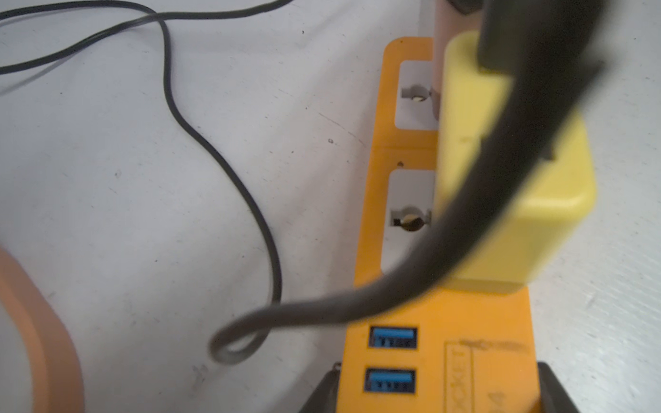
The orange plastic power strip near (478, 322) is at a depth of 8.6 centimetres.
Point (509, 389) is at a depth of 7.9 centimetres.
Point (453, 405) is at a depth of 8.1 centimetres.
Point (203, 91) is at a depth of 18.8 centimetres.
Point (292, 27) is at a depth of 19.9 centimetres.
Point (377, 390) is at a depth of 8.6 centimetres.
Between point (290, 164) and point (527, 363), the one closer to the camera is point (527, 363).
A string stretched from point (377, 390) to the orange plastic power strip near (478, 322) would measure 3.2 centimetres.
